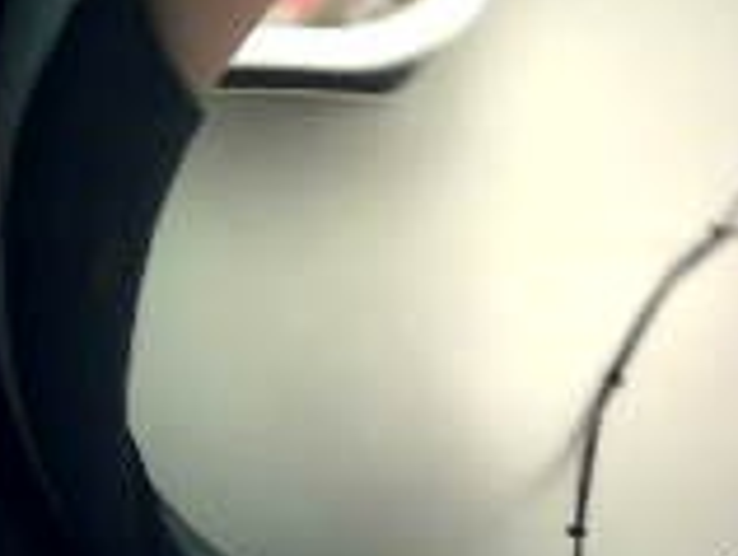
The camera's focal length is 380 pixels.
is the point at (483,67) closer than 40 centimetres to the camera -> yes
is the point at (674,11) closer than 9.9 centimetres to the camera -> no
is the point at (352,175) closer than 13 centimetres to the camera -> no
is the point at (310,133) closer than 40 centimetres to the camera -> yes
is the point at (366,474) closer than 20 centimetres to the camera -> no
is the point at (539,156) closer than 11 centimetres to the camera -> no
